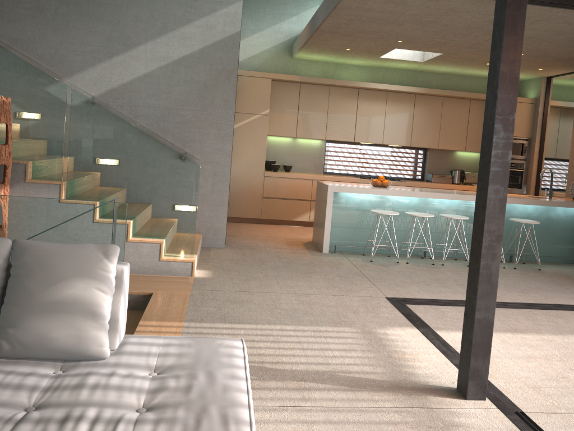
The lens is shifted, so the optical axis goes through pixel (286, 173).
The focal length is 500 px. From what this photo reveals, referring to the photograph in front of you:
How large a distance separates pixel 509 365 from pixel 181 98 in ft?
15.0

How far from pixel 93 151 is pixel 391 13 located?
3.54 meters

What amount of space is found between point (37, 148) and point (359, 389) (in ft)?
12.2

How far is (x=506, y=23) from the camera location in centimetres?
273

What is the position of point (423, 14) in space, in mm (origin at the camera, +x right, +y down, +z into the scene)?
(1521, -1776, 5521)

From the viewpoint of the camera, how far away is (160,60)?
6.13 m

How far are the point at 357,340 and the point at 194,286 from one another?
172cm

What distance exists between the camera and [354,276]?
215 inches

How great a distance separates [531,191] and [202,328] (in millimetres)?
7352

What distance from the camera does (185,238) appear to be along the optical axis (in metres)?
5.00

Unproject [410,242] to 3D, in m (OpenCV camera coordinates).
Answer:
(1.70, 0.94, 6.86)

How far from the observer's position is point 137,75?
20.0 ft

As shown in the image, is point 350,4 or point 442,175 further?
point 442,175

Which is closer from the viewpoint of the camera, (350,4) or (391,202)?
(350,4)

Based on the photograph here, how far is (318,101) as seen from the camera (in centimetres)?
869

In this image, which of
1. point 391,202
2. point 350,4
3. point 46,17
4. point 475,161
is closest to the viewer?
point 350,4

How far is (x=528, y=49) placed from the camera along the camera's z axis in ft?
22.3

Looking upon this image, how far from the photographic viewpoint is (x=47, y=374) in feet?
6.53

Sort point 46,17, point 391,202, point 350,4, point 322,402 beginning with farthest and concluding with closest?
point 391,202 > point 46,17 > point 350,4 > point 322,402

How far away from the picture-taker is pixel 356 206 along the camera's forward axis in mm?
6731

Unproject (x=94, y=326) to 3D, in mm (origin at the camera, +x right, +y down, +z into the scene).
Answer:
(-824, 654, 2120)

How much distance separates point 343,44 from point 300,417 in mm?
5894

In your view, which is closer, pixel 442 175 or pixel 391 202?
pixel 391 202
